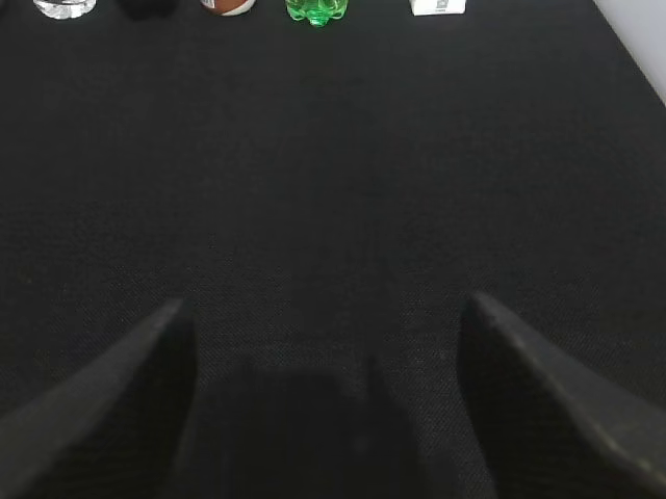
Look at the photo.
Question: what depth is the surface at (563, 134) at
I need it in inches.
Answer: 14.1

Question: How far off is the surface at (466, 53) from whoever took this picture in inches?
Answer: 16.3

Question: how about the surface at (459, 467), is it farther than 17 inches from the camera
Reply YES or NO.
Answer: NO

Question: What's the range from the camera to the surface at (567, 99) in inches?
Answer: 15.0

